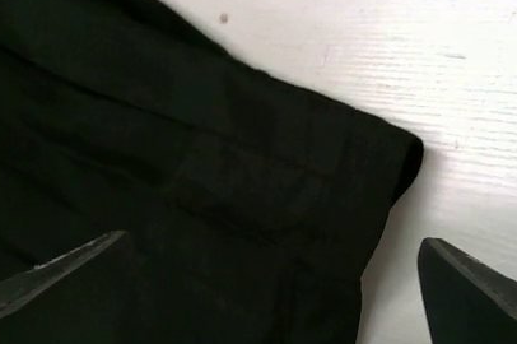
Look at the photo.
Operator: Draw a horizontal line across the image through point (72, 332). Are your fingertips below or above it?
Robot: The fingertips appear above point (72, 332) in the image.
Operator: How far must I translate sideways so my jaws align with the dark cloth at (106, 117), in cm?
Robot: Looks like 12 cm to the left.
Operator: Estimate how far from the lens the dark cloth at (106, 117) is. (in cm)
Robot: Looks like 33 cm.
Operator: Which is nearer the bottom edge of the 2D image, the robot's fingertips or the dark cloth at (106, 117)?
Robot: The robot's fingertips are closer to the bottom edge than the dark cloth at (106, 117).
